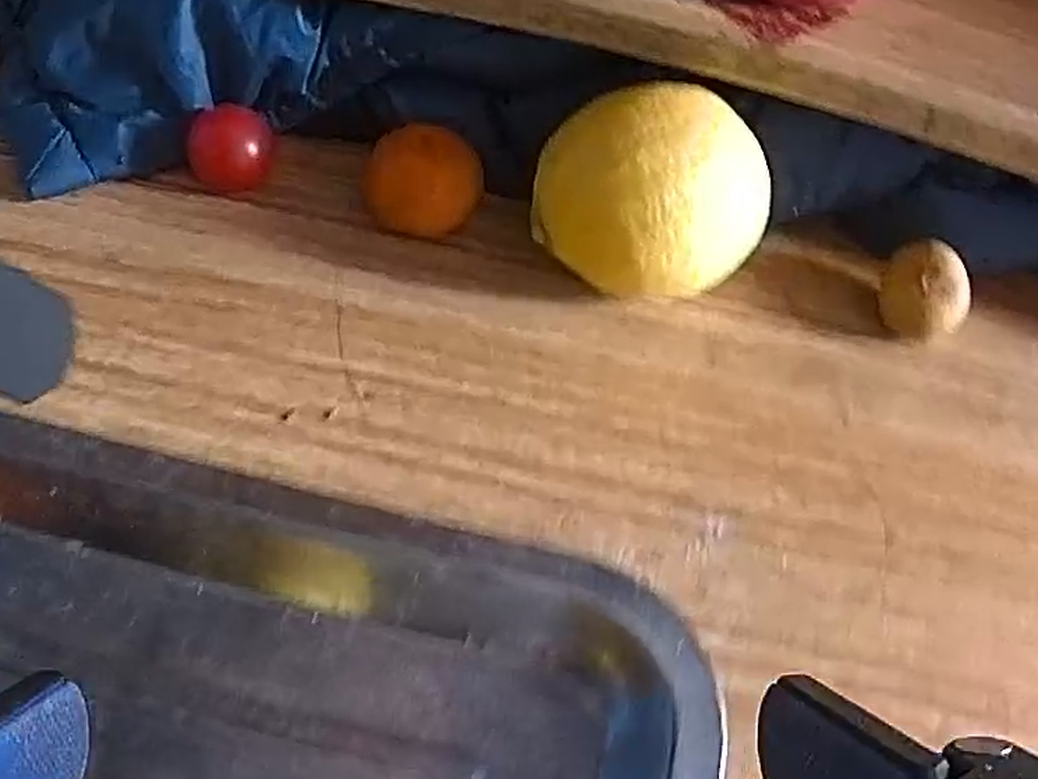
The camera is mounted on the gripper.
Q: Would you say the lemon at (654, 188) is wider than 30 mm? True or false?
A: true
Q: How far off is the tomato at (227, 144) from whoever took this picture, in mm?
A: It's about 273 mm away.
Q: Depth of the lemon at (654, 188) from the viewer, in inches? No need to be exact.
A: Somewhere near 9 in.
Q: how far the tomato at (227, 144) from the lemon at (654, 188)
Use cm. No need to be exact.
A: approx 12 cm
